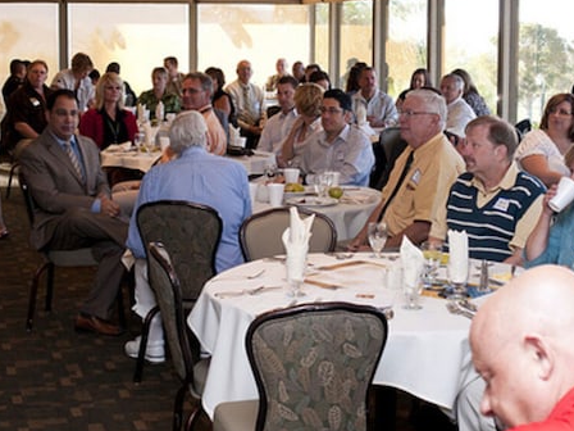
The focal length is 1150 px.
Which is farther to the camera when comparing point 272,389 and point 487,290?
point 487,290

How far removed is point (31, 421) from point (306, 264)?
1.60 metres

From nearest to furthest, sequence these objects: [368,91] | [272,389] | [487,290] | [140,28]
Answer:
[272,389] < [487,290] < [368,91] < [140,28]

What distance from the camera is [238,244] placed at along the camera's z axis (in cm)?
581

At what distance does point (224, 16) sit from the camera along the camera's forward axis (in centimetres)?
1970

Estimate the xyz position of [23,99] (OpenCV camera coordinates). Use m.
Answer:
(-2.57, -1.13, 11.27)

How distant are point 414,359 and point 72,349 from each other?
3.21 m

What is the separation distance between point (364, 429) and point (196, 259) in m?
2.08

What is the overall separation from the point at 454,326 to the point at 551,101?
3.82 meters

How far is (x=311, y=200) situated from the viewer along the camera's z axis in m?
6.99

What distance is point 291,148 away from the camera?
28.5 feet

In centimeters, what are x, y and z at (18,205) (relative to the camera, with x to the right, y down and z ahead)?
(-291, -10, 1253)

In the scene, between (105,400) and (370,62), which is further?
(370,62)

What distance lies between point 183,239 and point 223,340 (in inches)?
59.8

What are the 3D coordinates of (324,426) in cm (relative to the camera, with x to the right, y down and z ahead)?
(12, 68, 371)

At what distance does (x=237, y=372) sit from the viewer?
4.16 meters

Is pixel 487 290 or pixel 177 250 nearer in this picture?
pixel 487 290

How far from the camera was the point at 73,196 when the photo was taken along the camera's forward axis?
697cm

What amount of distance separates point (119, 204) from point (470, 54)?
782 cm

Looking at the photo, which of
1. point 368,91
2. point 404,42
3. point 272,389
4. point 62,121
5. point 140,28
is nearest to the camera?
point 272,389

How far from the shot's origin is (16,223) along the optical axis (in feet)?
36.9

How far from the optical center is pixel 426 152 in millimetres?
6143

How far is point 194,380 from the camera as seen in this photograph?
14.7 feet
